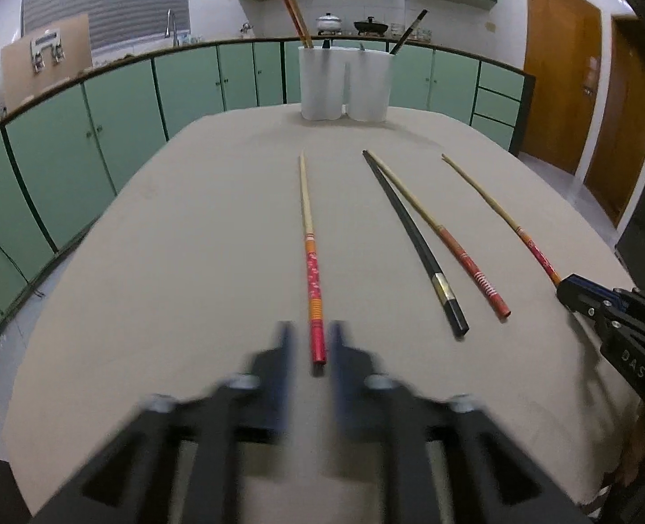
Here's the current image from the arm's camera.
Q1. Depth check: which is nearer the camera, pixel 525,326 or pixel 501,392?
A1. Pixel 501,392.

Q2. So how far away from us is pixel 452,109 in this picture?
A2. About 177.4 cm.

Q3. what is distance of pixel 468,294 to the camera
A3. About 15.0 cm.

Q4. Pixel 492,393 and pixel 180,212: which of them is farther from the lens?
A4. Pixel 180,212.

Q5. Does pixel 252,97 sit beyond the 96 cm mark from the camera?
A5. Yep.

